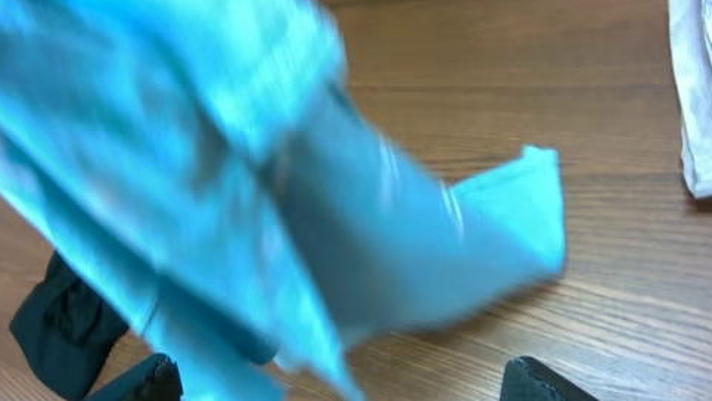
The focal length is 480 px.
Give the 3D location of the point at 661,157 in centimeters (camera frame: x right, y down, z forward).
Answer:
(27.4, -3.9, 43.8)

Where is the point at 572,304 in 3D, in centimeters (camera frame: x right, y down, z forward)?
(18.0, 8.7, 40.2)

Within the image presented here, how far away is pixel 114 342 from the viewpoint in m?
0.578

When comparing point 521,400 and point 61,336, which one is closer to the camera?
point 521,400

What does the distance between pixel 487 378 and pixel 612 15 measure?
0.419 m

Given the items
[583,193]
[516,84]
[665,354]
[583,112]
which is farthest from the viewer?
[516,84]

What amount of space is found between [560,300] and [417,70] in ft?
1.108

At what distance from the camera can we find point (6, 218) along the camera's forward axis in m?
0.828

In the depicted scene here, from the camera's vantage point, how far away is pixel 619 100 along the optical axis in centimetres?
48.2

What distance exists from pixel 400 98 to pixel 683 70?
29.0cm

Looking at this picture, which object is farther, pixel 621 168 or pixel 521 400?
pixel 621 168

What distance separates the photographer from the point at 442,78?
59.0 centimetres

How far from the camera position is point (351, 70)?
2.181 ft

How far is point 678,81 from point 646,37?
77 mm

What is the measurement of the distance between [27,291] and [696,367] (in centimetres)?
81.9

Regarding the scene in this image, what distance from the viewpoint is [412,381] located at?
42.0 cm

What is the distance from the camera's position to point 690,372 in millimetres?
349

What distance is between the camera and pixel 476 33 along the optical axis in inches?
23.93

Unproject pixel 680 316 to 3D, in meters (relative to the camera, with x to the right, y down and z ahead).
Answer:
(0.247, 0.088, 0.369)

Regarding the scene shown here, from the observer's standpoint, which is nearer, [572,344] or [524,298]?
[572,344]

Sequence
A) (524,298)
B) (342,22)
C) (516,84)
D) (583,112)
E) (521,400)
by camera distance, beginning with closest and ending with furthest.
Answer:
1. (521,400)
2. (524,298)
3. (583,112)
4. (516,84)
5. (342,22)

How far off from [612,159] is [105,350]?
1.983ft

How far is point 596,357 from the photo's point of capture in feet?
1.233
